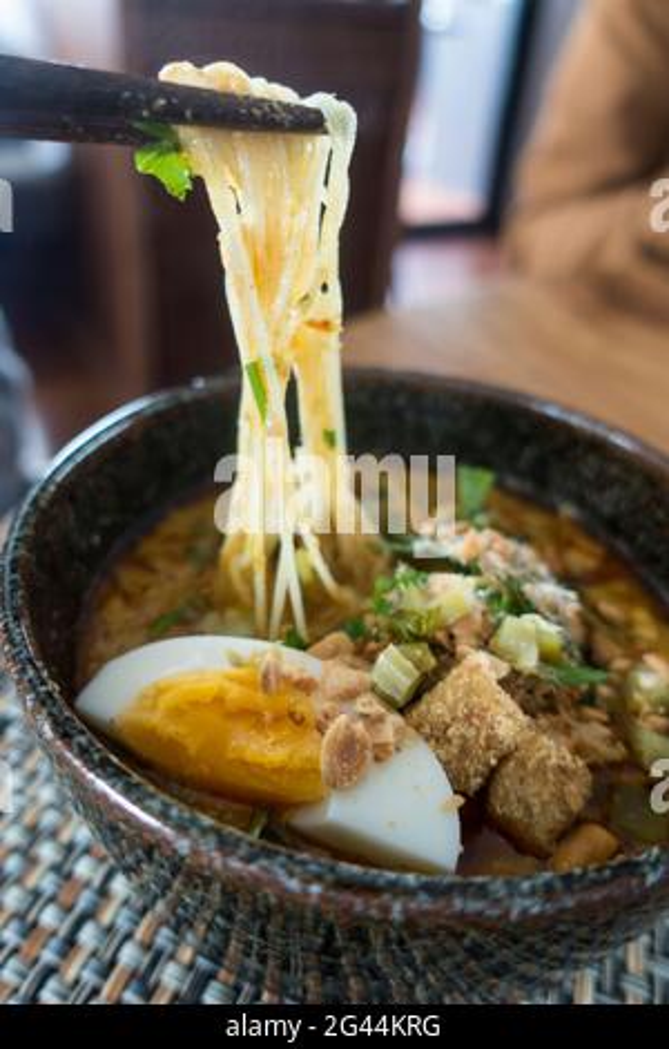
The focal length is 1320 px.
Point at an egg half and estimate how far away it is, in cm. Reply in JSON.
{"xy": [268, 748], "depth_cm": 19.0}
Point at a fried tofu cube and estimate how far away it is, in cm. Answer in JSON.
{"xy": [469, 724], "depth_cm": 19.8}
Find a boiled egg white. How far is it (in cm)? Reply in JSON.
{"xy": [335, 820], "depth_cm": 18.6}
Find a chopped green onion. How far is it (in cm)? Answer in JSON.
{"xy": [395, 677], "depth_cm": 20.4}
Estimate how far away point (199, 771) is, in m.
0.193
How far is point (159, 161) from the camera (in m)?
0.184
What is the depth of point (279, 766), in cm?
18.9
